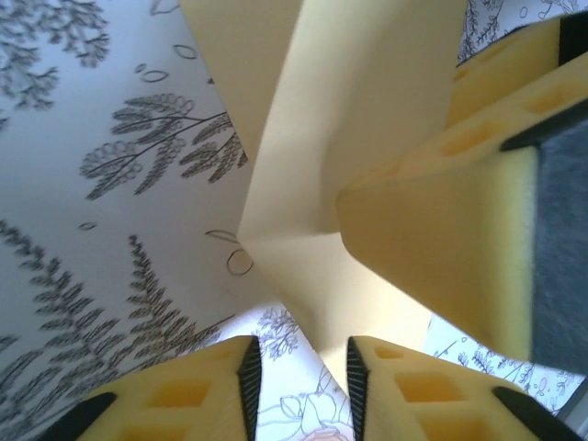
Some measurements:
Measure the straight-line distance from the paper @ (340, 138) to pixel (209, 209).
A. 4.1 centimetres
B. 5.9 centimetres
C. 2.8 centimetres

A. 4.1 centimetres

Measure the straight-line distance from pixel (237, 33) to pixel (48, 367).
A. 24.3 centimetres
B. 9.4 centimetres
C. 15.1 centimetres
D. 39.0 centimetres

B. 9.4 centimetres

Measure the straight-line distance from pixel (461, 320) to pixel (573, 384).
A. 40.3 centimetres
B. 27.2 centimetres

B. 27.2 centimetres

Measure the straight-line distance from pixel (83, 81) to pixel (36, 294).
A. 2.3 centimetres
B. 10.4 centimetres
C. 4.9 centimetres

C. 4.9 centimetres

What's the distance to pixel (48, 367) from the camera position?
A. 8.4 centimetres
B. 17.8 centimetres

A. 8.4 centimetres

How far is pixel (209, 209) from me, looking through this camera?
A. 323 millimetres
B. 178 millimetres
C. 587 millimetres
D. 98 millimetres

D. 98 millimetres

